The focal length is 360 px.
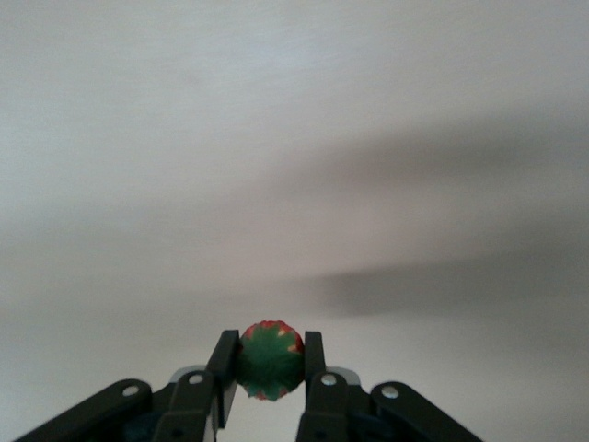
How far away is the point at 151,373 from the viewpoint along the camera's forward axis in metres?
0.281

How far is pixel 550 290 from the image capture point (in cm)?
20.4

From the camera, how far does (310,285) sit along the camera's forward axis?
9.09 inches

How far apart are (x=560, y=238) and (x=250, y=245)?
0.178 meters

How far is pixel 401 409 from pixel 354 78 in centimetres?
15.6

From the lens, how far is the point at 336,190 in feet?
0.683

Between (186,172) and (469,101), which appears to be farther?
(186,172)

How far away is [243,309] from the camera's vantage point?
0.246 m

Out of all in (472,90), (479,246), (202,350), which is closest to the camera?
(472,90)

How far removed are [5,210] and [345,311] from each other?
0.835 ft

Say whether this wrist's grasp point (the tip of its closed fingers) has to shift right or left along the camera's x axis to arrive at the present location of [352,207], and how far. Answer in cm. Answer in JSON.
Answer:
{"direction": "right", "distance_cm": 4.4}

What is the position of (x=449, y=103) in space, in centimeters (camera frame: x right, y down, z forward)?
(7.9, -6.1, 18.3)

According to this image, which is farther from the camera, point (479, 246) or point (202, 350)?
point (202, 350)

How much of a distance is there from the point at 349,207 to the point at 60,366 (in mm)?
279

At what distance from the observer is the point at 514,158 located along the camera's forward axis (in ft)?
0.609

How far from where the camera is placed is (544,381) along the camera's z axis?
223mm

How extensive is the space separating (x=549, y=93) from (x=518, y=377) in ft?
0.560

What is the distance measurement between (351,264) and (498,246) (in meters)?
0.084

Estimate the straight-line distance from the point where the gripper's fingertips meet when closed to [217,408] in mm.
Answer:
45

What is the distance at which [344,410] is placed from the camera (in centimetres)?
10.2

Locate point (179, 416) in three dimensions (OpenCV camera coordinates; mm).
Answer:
(-31, 51, 93)

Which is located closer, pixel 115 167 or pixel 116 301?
pixel 115 167

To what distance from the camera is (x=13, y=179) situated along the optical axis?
24.7cm

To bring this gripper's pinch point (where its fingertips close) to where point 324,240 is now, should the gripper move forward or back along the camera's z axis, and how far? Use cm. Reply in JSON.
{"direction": "forward", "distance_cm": 5.6}

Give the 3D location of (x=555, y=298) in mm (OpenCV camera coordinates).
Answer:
(150, 44, 205)

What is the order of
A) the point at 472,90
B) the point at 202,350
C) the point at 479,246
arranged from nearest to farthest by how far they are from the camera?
the point at 472,90 → the point at 479,246 → the point at 202,350

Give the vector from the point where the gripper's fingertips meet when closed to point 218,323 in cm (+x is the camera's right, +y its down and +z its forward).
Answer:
(-4.5, 1.2, 9.0)
